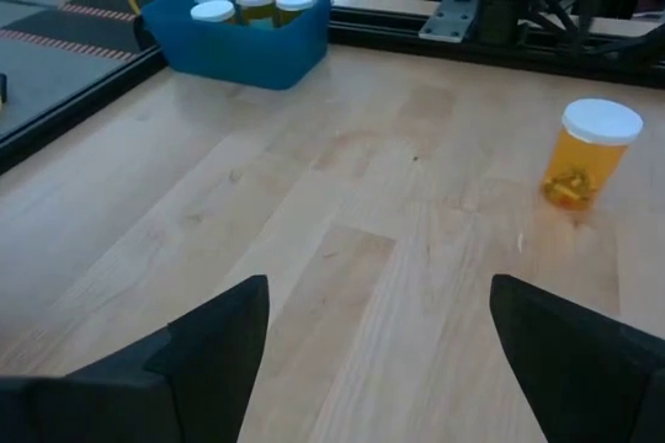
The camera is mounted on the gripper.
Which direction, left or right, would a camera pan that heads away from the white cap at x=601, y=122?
left
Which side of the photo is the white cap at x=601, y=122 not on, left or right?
left
